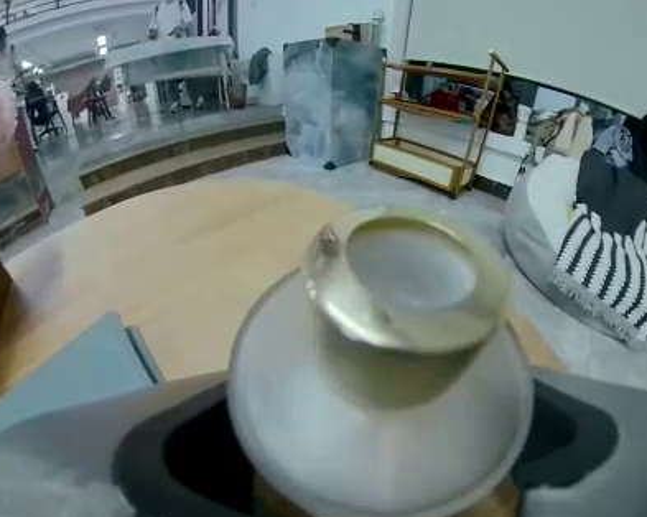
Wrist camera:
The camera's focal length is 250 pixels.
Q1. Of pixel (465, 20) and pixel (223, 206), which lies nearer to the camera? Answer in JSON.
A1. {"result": "pixel (223, 206)"}

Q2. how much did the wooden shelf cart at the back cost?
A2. i can't tell its price from a photo.

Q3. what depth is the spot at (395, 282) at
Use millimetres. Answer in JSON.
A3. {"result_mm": 66}

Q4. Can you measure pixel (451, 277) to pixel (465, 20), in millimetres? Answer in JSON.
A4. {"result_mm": 1859}

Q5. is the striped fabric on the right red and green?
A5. no, it's black and white.

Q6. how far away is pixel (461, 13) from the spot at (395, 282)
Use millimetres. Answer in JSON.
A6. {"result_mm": 1886}

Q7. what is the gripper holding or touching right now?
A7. it seems to be holding a pale, rounded object with a shiny gold-coloured rim.

